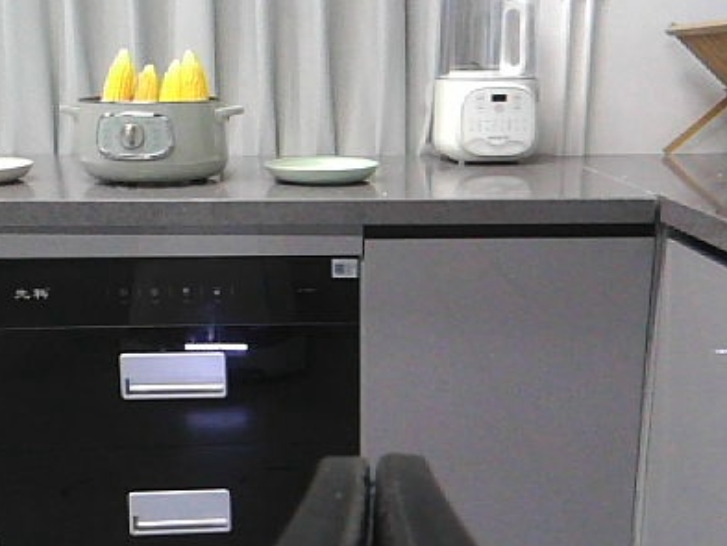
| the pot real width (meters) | 0.12 |
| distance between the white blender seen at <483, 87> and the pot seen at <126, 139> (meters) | 0.70 |
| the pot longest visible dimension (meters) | 0.24 |
